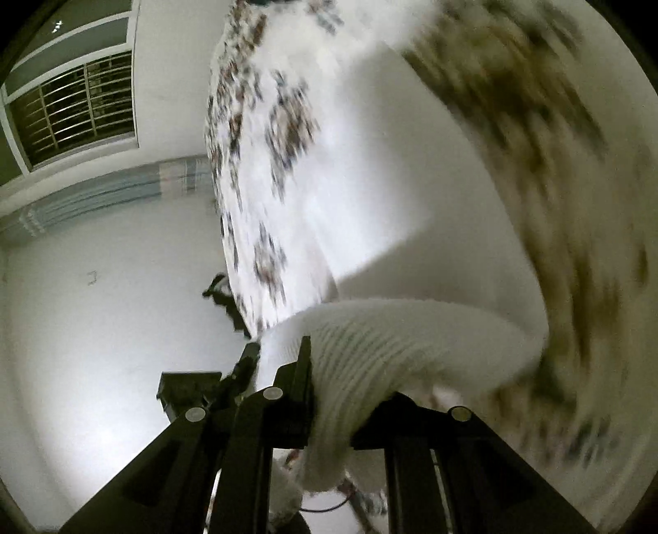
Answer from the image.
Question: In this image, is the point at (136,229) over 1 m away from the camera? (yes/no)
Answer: Yes

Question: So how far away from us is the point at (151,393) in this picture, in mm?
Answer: Depth: 1423 mm.

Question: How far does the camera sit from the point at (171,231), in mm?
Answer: Maybe 1784 mm.

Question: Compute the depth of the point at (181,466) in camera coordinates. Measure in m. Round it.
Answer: The camera is 0.05 m from the point at (181,466).

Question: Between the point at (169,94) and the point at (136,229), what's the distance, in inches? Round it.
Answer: It's about 44 in.

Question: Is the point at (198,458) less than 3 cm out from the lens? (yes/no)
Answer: No

